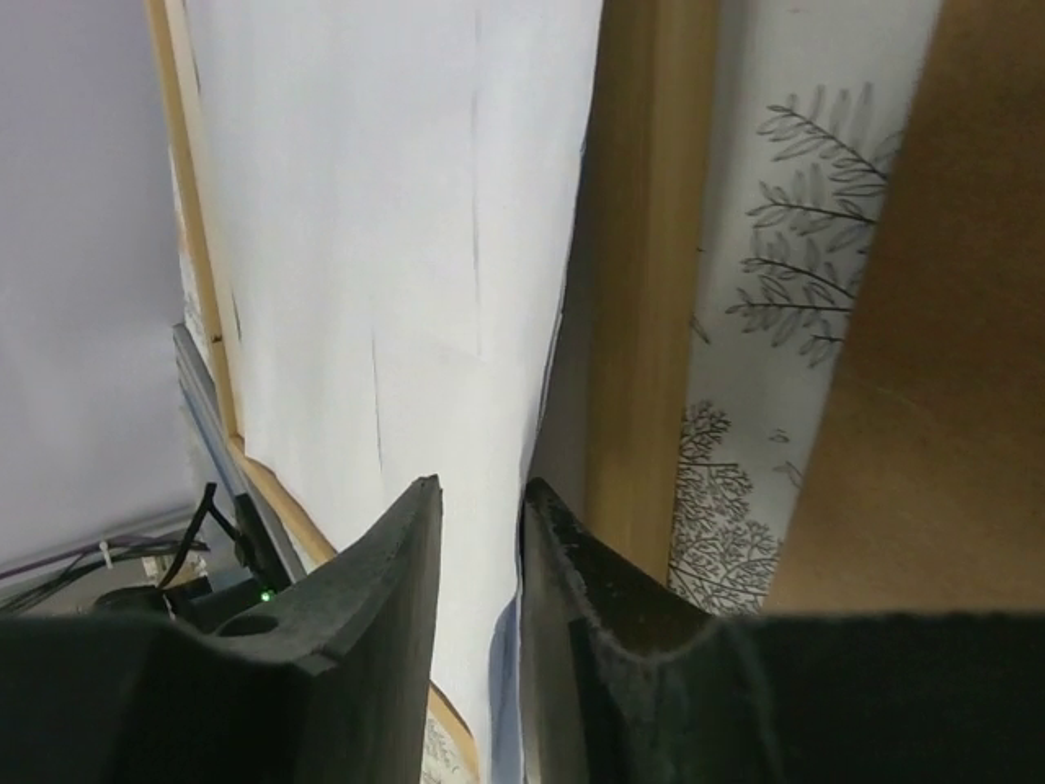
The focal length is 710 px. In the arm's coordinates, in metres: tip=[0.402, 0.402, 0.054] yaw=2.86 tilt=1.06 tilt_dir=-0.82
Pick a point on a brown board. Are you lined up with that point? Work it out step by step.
Brown board: pixel (983, 502)
Where the gripper would land, going straight down: (607, 443)
Gap right in the image ≈ 0.074 m
Gap up in the image ≈ 0.019 m (measured in the arm's xy plane; from this camera angle, the point appears below the landing spot)
Image right, in the arm's axes = (cos(yaw), sin(yaw)) = (cos(2.86), sin(2.86)) = (-0.961, 0.278)
Image up, in the arm's axes = (-sin(yaw), cos(yaw)) = (-0.278, -0.961)
Move = gap right × image right + gap up × image up = 0.074 × (-0.961, 0.278) + 0.019 × (-0.278, -0.961) = (-0.076, 0.002) m
Target = tip + move = (0.402, 0.402) + (-0.076, 0.002) = (0.326, 0.404) m
Distance to move = √((-0.076)² + 0.002²) = 0.076 m
Lined up (within 0.02 m)? 0.076 ≥ 0.02, so no
